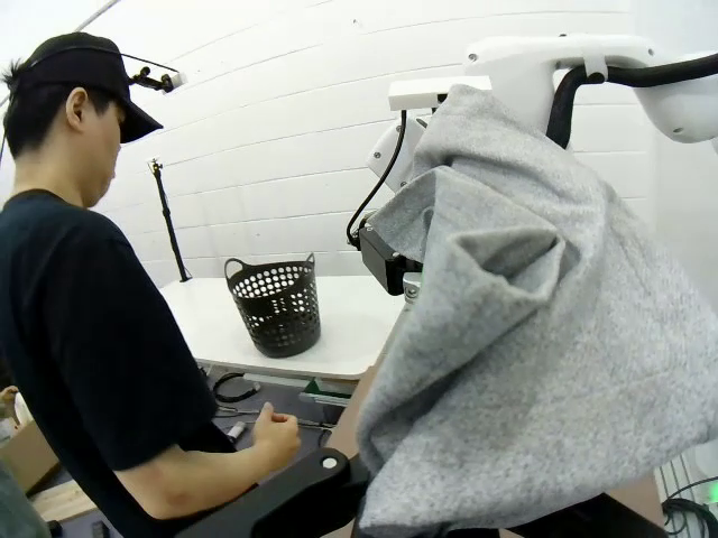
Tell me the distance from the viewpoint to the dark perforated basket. 97.5 cm
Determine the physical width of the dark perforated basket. 20.0 cm
